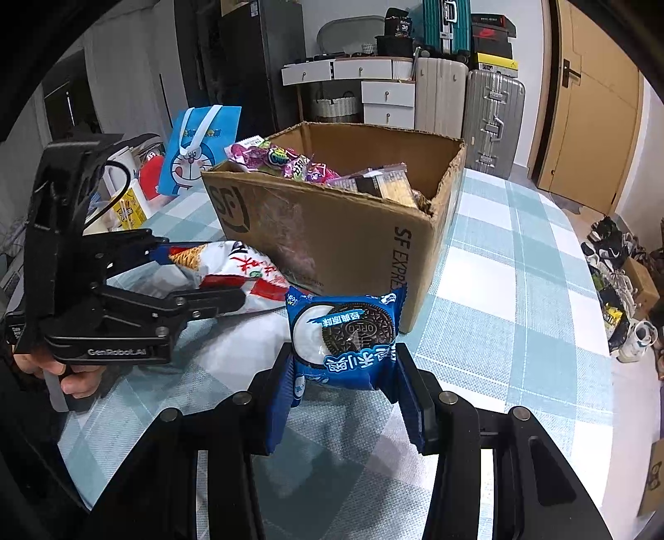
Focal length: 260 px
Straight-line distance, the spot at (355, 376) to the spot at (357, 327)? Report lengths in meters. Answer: 0.020 metres or so.
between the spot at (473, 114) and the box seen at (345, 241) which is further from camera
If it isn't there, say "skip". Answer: The more distant is the spot at (473, 114).
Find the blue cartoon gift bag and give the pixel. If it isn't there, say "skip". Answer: (199, 146)
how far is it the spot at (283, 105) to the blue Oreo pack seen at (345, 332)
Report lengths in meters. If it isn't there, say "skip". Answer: About 2.091 metres apart.
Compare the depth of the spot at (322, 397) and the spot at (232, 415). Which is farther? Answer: The spot at (322, 397) is the more distant one.
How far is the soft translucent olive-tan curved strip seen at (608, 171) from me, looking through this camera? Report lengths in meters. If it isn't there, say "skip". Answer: skip
